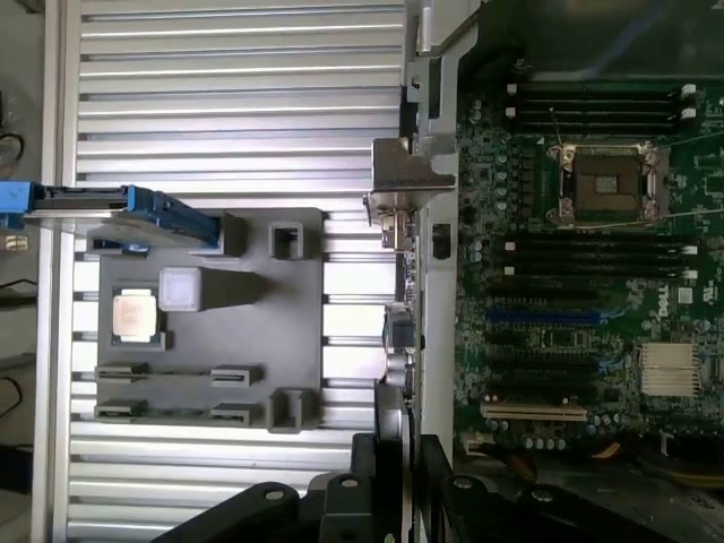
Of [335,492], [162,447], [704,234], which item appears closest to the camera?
[335,492]

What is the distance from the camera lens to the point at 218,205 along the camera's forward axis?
0.43 m

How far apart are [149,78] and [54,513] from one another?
0.44 meters

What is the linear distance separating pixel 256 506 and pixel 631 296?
1.280ft

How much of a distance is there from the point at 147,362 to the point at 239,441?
0.377 ft

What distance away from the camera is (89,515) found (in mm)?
430

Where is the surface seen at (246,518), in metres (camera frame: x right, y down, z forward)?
(-0.021, 0.044, 0.081)

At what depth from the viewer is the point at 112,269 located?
0.43 meters

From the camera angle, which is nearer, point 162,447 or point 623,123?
point 623,123

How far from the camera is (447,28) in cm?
25.0

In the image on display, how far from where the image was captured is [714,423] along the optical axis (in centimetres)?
37.3

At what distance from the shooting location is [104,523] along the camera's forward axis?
0.43 m

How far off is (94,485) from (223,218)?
11.64 inches

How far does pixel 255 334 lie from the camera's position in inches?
16.36

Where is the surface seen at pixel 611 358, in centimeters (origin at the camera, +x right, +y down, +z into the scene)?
(21.5, 7.0, 38.0)

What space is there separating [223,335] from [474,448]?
246 millimetres

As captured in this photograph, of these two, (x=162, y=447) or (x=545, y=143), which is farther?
(x=162, y=447)

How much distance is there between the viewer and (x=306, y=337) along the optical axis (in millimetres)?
412

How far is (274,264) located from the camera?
41.6 cm

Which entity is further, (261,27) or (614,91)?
(261,27)

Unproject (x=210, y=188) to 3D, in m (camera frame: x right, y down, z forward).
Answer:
(-0.145, -0.086, 0.431)

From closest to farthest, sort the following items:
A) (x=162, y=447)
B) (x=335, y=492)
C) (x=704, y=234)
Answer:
(x=335, y=492) → (x=704, y=234) → (x=162, y=447)

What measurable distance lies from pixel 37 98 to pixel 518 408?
1410mm
